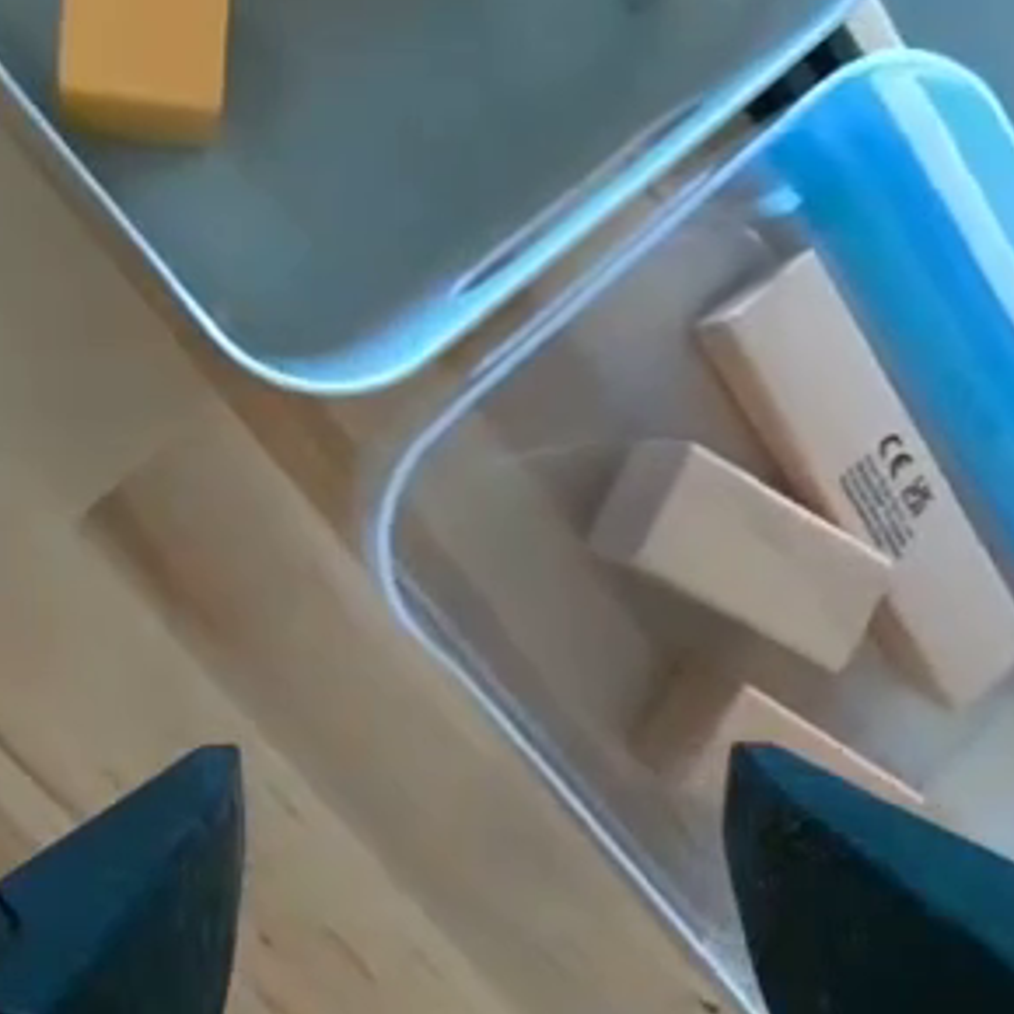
Operator: Would the plain pale wood block seen at x=697, y=526 have to move leftward in the picture to reach its centre?
Robot: yes
Operator: Does nudging the plain pale wood block seen at x=697, y=526 on its right side, as the camera sees it, move it closer or farther, relative to the orange-yellow block seen at x=124, y=57?
Robot: closer
